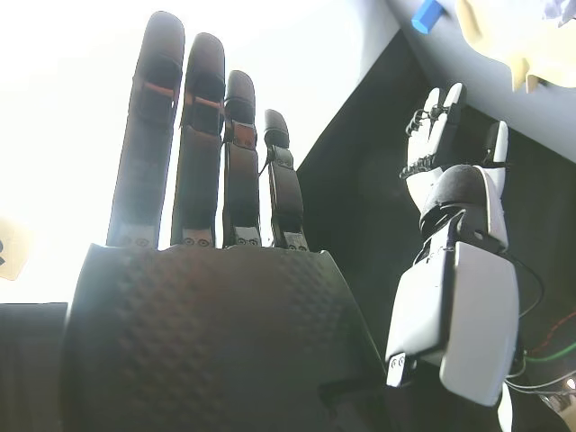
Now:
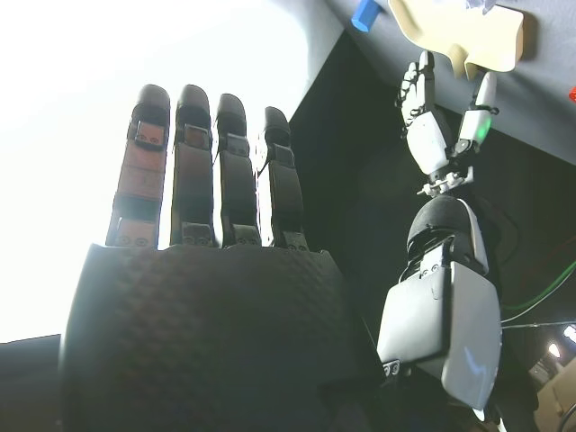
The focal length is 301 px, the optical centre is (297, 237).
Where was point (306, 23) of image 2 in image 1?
[362, 20]
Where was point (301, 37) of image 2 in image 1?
[356, 34]
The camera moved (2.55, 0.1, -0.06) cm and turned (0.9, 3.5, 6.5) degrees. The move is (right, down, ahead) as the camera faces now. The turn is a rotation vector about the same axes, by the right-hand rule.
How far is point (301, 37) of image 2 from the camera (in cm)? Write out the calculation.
In image 1: (356, 34)
Lens distortion: small
With the camera's turn undone = (356, 34) rotated by (-0.9, -3.5, -6.5) degrees = (314, 38)
Disparity in x = 314 − 301 = 13 px
Pixels from centre = 314 − 297 = 17 px
Depth = (focal length × move right − pixels from centre × move ahead) ÷ disparity = (301 × 2.55 − 17 × (-0.06)) ÷ 13 = (767.55 − (-1.02)) ÷ 13 = 768.57 ÷ 13 = 59.1 cm
